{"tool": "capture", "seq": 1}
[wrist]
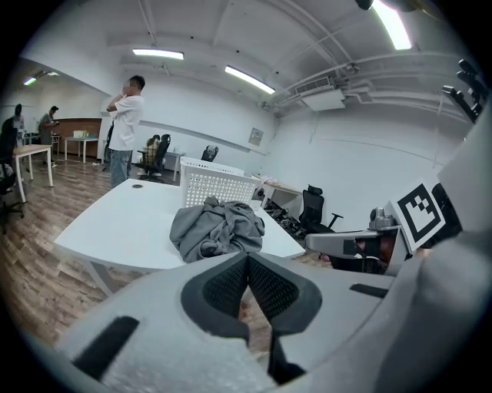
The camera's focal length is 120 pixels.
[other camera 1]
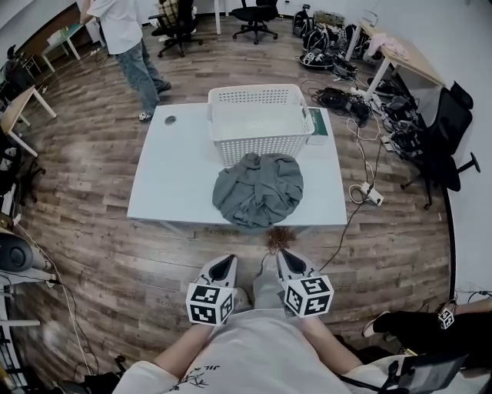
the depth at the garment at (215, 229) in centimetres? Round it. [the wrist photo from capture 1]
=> Close to 28 cm.
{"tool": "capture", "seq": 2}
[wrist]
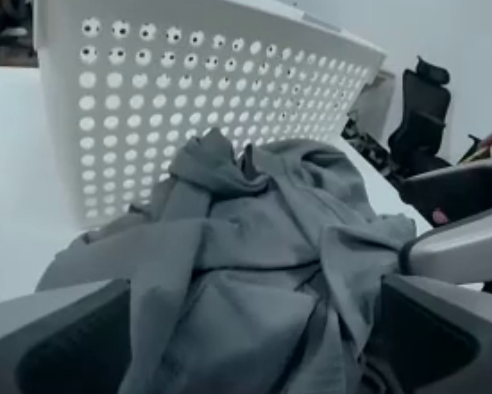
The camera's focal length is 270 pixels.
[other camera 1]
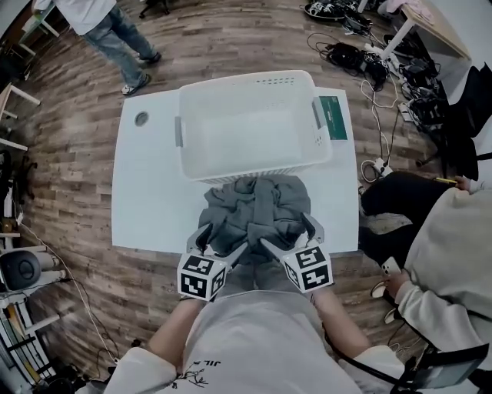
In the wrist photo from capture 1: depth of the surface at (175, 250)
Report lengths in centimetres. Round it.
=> 28 cm or so.
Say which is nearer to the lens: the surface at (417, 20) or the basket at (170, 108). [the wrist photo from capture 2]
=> The basket at (170, 108) is closer.
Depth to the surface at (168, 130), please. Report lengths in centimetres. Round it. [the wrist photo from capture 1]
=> It's 282 cm away.
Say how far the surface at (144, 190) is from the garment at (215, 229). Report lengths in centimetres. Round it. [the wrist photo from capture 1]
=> ~51 cm
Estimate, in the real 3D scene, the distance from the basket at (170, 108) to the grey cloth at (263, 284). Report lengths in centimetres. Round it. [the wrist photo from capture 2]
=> 13 cm
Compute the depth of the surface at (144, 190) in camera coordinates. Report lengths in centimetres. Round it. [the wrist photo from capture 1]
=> It's about 50 cm away.
